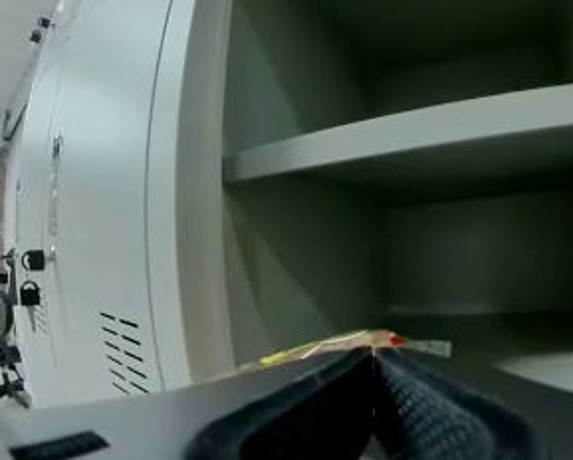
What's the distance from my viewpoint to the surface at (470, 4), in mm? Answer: About 275 mm.
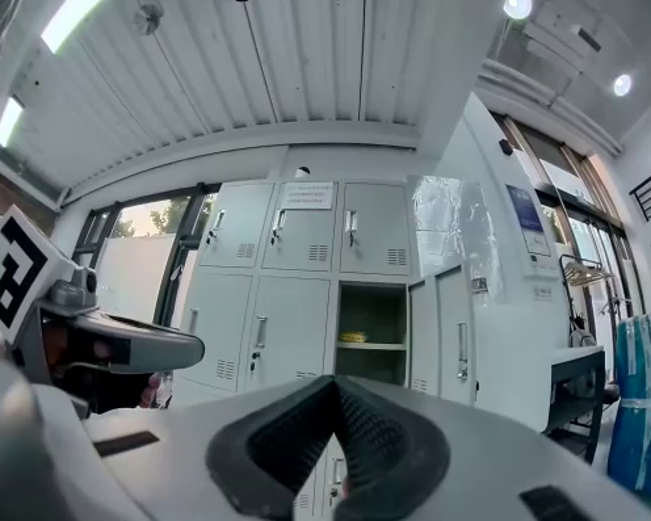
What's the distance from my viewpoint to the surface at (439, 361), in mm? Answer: About 434 mm.
